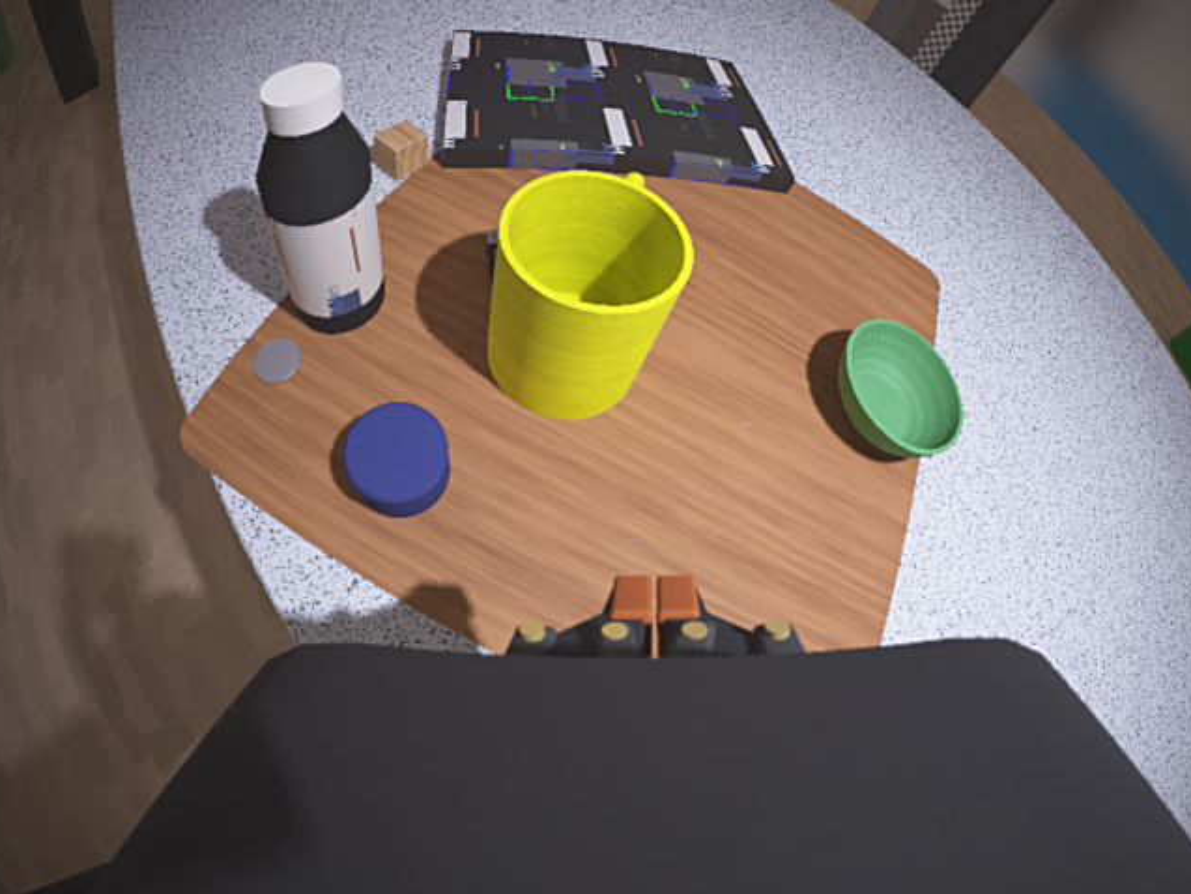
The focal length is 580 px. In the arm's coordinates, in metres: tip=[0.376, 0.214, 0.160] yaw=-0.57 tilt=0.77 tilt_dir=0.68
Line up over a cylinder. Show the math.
Cylinder: pixel (397, 459)
Going straight down, the gripper lands at: (571, 639)
Gap right in the picture ≈ -0.075 m
Gap up in the picture ≈ 0.062 m
Picture right, in the arm's axes = (cos(yaw), sin(yaw)) = (cos(-0.57), sin(-0.57)) = (0.842, -0.540)
Picture up, in the arm's axes = (-sin(yaw), cos(yaw)) = (0.540, 0.842)
Move = gap right × picture right + gap up × picture up = -0.075 × (0.842, -0.540) + 0.062 × (0.540, 0.842) = (-0.030, 0.093) m
New position = tip + move = (0.376, 0.214) + (-0.030, 0.093) = (0.346, 0.307) m
Length of the move = √((-0.030)² + 0.093²) = 0.098 m
Already lined up (within 0.02 m)? 0.098 ≥ 0.02, so no
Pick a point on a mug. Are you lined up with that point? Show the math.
Mug: pixel (586, 262)
Going straight down, the gripper lands at: (571, 639)
Gap right in the picture ≈ -0.006 m, ignoring height (the point only appears right of the landing spot because of the viewpoint)
Gap up in the picture ≈ 0.170 m
Picture right, in the arm's axes = (cos(yaw), sin(yaw)) = (cos(-0.57), sin(-0.57)) = (0.842, -0.540)
Picture up, in the arm's axes = (-sin(yaw), cos(yaw)) = (0.540, 0.842)
Move = gap right × picture right + gap up × picture up = -0.006 × (0.842, -0.540) + 0.170 × (0.540, 0.842) = (0.087, 0.146) m
New position = tip + move = (0.376, 0.214) + (0.087, 0.146) = (0.463, 0.360) m
Length of the move = √(0.087² + 0.146²) = 0.170 m
Lined up (within 0.02 m)? 0.170 ≥ 0.02, so no
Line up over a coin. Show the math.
Coin: pixel (277, 361)
Going straight down, the gripper lands at: (571, 639)
Gap right in the picture ≈ -0.149 m
Gap up in the picture ≈ 0.112 m
Picture right, in the arm's axes = (cos(yaw), sin(yaw)) = (cos(-0.57), sin(-0.57)) = (0.842, -0.540)
Picture up, in the arm's axes = (-sin(yaw), cos(yaw)) = (0.540, 0.842)
Move = gap right × picture right + gap up × picture up = -0.149 × (0.842, -0.540) + 0.112 × (0.540, 0.842) = (-0.065, 0.175) m
New position = tip + move = (0.376, 0.214) + (-0.065, 0.175) = (0.311, 0.389) m
Length of the move = √((-0.065)² + 0.175²) = 0.187 m
Already lined up (within 0.02 m)? 0.187 ≥ 0.02, so no
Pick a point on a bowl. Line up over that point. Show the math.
Bowl: pixel (900, 391)
Going straight down, the gripper lands at: (571, 639)
Gap right in the picture ≈ 0.194 m
Gap up in the picture ≈ 0.144 m
Picture right, in the arm's axes = (cos(yaw), sin(yaw)) = (cos(-0.57), sin(-0.57)) = (0.842, -0.540)
Picture up, in the arm's axes = (-sin(yaw), cos(yaw)) = (0.540, 0.842)
Move = gap right × picture right + gap up × picture up = 0.194 × (0.842, -0.540) + 0.144 × (0.540, 0.842) = (0.241, 0.016) m
New position = tip + move = (0.376, 0.214) + (0.241, 0.016) = (0.617, 0.230) m
Length of the move = √(0.241² + 0.016²) = 0.242 m
Already lined up (within 0.02 m)? 0.242 ≥ 0.02, so no
